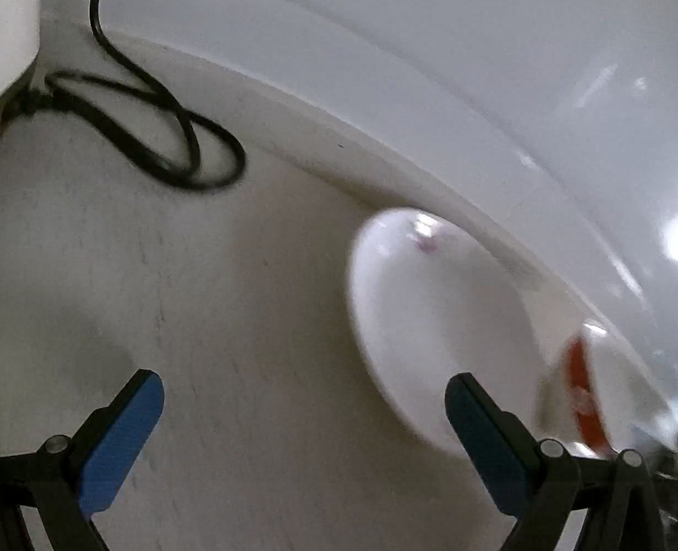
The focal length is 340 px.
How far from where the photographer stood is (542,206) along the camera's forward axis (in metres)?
0.196

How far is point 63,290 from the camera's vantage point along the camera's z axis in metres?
0.101

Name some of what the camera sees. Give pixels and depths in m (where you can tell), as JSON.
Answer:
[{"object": "flowered plate", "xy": [430, 314], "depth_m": 0.195}, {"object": "tabletop", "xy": [253, 281], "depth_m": 0.148}, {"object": "red bowl", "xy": [584, 391]}]

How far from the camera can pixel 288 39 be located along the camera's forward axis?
14.6 cm

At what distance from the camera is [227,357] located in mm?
125

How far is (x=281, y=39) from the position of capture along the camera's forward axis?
5.76 inches

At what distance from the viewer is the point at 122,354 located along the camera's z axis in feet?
0.340

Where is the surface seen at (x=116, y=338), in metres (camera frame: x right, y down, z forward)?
(-0.082, 0.024, 0.105)

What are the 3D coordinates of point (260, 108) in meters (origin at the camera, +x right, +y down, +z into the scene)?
(-0.043, -0.096, 0.174)

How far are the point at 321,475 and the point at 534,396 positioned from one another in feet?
0.578

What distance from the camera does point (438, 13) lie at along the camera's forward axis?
4.91 inches

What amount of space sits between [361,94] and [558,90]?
114mm

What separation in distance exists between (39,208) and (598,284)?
0.387 m

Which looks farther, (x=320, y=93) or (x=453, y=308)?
(x=453, y=308)

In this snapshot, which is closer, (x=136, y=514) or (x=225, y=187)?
(x=136, y=514)

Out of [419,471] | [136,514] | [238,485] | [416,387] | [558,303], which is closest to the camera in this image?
[136,514]

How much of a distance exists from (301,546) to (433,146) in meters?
0.207

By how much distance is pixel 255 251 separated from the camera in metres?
0.157
